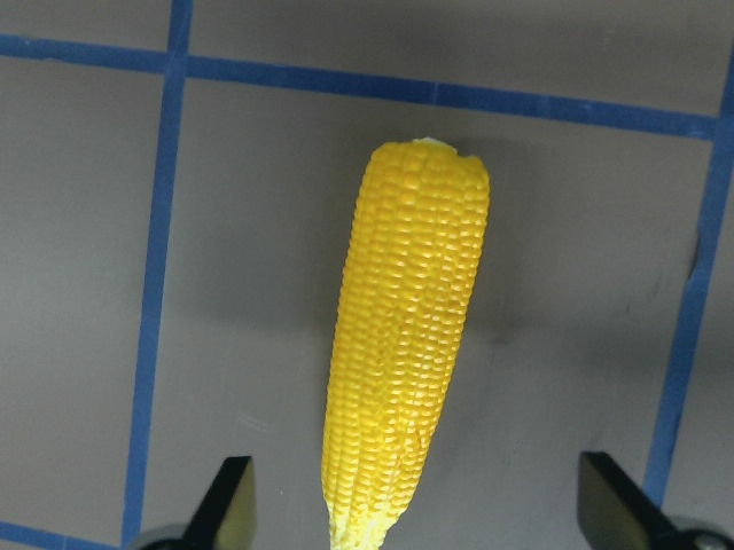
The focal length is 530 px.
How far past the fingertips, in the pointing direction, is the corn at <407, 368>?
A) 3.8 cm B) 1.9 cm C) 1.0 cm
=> A)
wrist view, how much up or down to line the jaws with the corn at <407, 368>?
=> 2.0 cm up
